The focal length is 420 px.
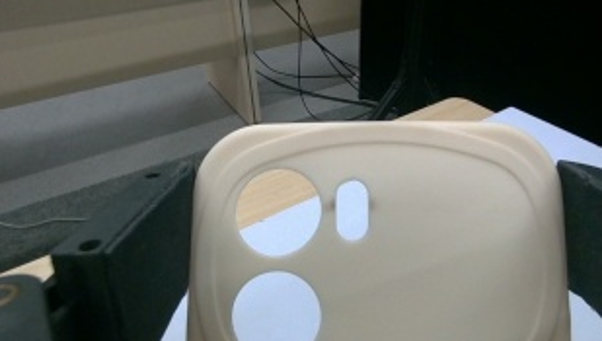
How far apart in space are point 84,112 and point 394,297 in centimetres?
218.3

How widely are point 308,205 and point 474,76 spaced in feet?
3.437

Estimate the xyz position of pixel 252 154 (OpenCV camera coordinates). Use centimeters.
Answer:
(-1.0, -0.3, 9.4)

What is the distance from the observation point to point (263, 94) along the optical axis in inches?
78.74

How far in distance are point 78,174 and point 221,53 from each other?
68.4 cm

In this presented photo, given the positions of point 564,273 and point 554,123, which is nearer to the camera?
point 564,273

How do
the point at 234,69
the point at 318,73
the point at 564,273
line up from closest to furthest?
the point at 564,273 < the point at 234,69 < the point at 318,73

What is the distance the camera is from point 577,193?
0.269 ft

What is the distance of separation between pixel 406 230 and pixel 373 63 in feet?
4.819

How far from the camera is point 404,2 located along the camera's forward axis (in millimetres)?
1322

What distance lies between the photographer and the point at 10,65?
1.329 m

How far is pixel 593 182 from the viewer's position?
0.078 meters

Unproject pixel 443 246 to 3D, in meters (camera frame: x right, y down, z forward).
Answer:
(0.030, 0.016, 0.088)

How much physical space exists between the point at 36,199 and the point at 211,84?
931 mm

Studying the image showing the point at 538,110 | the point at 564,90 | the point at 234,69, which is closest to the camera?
the point at 564,90

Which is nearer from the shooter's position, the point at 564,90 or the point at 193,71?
the point at 564,90

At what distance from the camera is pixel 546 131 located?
52.0 cm

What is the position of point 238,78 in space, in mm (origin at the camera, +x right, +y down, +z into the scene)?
(-250, -375, 1740)

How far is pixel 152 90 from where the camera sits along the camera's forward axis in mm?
2138

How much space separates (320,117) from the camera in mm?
1812

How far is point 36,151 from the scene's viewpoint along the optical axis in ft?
5.790

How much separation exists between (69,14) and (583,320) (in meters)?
1.482

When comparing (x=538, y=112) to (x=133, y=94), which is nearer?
(x=538, y=112)
